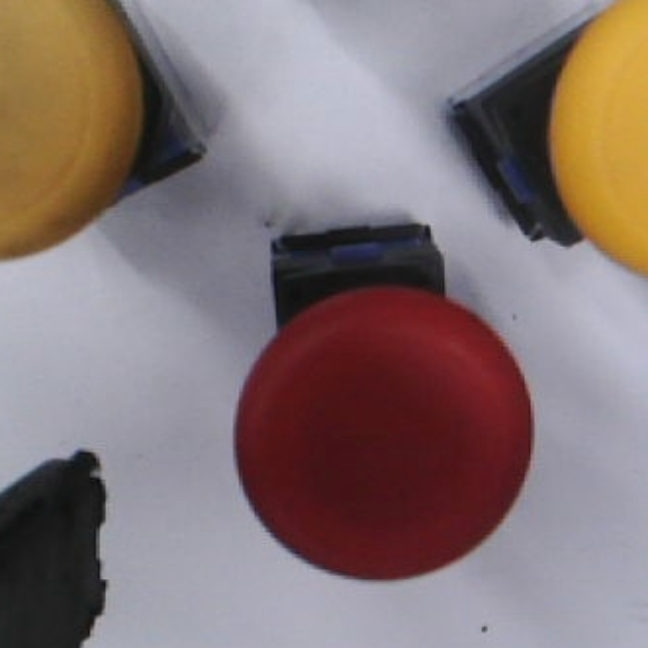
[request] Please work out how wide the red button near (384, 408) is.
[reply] 3.8 centimetres
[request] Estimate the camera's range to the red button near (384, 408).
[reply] 12.1 centimetres
